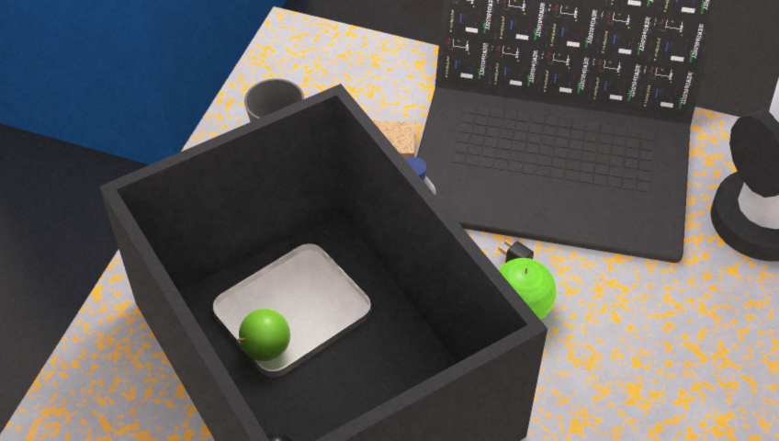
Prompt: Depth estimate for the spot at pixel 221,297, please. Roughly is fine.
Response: Estimated at 4 feet.

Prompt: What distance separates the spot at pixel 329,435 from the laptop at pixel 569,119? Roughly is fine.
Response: approx 2 feet

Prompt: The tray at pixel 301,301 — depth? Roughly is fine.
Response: Depth: 4 feet.

